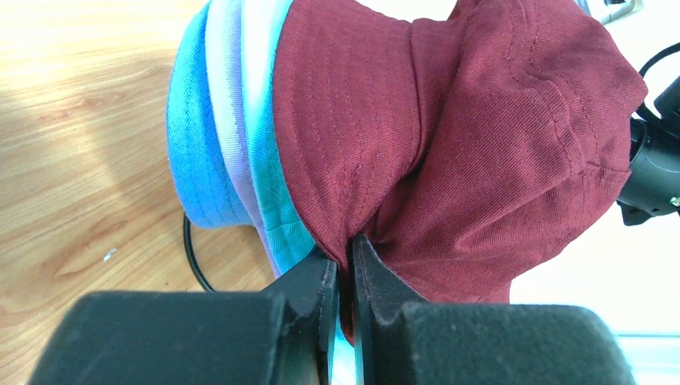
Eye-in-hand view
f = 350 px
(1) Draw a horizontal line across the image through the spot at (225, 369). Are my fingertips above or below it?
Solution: In the image, the fingertips are above the spot at (225, 369).
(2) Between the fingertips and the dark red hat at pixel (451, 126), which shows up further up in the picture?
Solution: In the picture, the dark red hat at pixel (451, 126) appears further up.
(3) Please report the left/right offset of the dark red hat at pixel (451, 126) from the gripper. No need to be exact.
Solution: 4 centimeters right or so.
